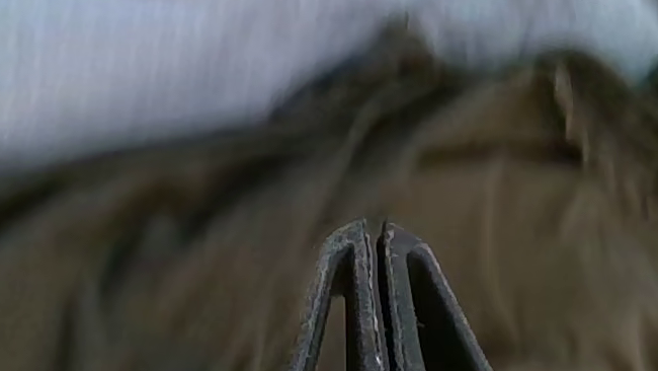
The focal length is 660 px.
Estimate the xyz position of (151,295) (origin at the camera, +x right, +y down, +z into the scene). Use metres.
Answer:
(-0.056, 0.035, 0.204)

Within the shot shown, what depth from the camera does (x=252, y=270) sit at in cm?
22.3

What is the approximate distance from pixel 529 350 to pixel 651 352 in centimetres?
11.0

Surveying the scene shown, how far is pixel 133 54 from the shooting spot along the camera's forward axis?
7.85 inches

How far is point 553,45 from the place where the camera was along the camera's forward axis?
289 millimetres

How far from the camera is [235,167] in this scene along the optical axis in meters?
0.215

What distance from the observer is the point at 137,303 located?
0.661 feet

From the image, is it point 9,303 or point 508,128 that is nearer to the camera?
point 9,303

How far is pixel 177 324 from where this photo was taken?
8.28 inches

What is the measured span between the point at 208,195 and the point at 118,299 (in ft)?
0.140

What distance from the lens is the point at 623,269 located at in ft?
1.097

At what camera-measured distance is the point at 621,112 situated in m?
0.305

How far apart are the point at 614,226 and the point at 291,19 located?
0.662ft

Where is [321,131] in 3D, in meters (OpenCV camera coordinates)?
(-0.003, -0.018, 0.229)

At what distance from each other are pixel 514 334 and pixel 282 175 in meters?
0.143

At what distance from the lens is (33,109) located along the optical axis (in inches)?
7.32

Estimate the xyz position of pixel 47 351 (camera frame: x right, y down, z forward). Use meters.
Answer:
(-0.083, 0.048, 0.187)

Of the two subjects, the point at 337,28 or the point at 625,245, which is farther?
the point at 625,245

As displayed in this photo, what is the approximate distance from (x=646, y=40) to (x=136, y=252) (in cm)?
25.7

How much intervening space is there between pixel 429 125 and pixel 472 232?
0.183 ft

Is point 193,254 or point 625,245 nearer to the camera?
point 193,254
